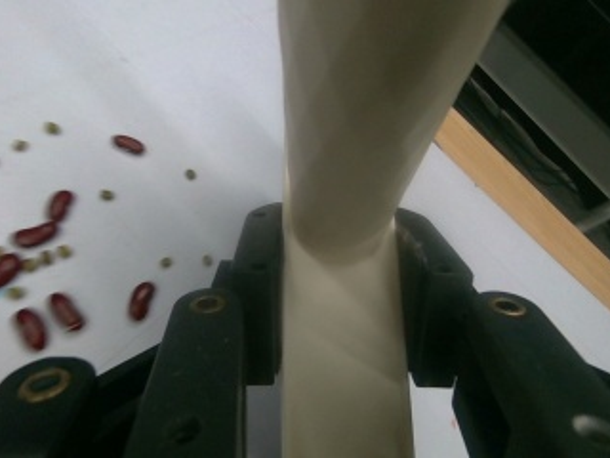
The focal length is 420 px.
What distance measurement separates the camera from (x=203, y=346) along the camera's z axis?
0.062 m

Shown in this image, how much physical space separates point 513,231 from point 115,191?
26.6cm

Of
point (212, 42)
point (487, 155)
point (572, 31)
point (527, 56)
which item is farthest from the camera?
point (527, 56)

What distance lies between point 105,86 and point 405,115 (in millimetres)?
193

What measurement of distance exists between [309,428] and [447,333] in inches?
1.23

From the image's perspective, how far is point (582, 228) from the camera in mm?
1481

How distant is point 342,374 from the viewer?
0.081 m

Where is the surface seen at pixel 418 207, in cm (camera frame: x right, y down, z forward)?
(7.3, -1.4, 26.9)

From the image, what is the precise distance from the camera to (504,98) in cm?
150.4

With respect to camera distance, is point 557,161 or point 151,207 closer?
point 151,207

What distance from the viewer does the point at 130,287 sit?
0.168m

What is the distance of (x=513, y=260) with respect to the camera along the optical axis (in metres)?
0.288

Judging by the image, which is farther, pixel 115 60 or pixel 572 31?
pixel 572 31

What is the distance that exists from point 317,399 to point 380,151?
47mm

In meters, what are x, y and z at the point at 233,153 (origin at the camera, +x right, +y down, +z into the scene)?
(-0.039, -0.041, 0.223)

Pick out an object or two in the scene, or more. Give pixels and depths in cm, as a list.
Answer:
- cream brush handle (355, 191): 8.0 cm

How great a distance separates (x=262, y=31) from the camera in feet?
0.936

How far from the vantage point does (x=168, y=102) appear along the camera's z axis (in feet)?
0.724
